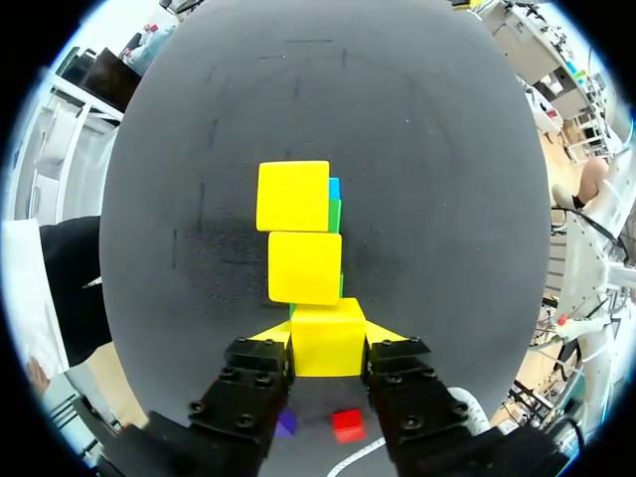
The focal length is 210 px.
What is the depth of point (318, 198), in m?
0.085
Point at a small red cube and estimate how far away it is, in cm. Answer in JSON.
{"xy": [352, 417], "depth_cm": 16.8}
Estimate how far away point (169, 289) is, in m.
0.171
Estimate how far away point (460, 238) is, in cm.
17.7
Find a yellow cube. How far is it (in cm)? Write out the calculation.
Position in the image: (292, 196)
Opposite edges: (257, 196), (328, 196)
Span in the image = 328 - 257 = 71 px
True span ≈ 3.0 cm
Depth = focal length * true span / span in the image = 210 * 3.0 / 71 = 8.9 cm
